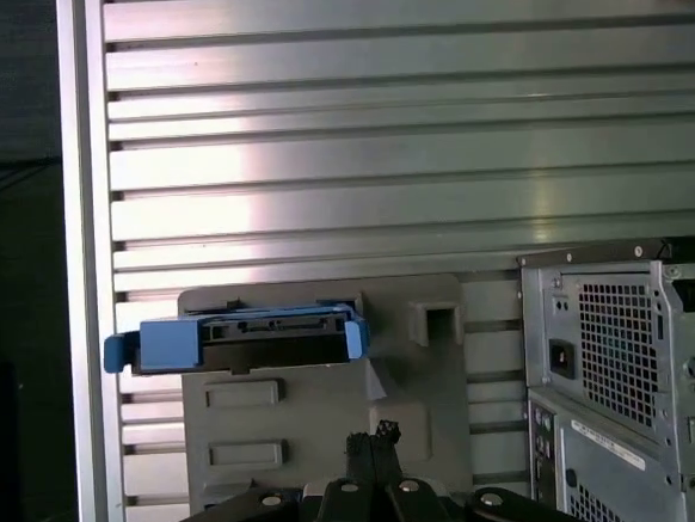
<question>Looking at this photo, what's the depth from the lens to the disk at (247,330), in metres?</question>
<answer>It's roughly 0.21 metres from the lens.</answer>
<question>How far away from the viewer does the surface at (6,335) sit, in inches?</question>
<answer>I'd estimate 44 inches.</answer>
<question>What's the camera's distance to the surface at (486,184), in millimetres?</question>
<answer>Roughly 374 millimetres from the viewpoint.</answer>
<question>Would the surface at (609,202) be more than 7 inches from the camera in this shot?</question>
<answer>Yep</answer>
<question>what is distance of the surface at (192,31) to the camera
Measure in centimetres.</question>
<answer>Maybe 37 centimetres.</answer>
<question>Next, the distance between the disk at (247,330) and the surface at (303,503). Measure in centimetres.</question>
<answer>11 centimetres</answer>
